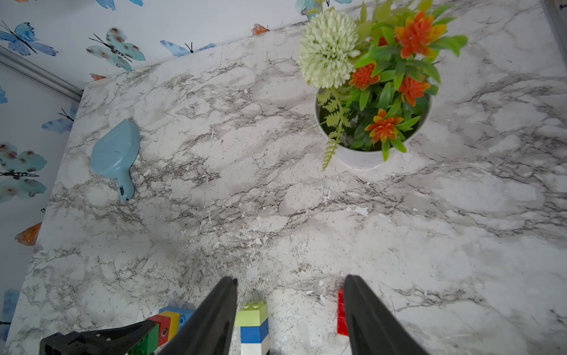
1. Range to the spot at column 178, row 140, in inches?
18.2
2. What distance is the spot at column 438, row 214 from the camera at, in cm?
28.3
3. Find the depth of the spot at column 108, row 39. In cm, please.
49.8
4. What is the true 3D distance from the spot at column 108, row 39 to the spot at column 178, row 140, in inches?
12.3
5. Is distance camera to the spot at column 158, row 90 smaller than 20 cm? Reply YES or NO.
NO
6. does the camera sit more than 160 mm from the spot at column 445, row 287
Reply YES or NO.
YES
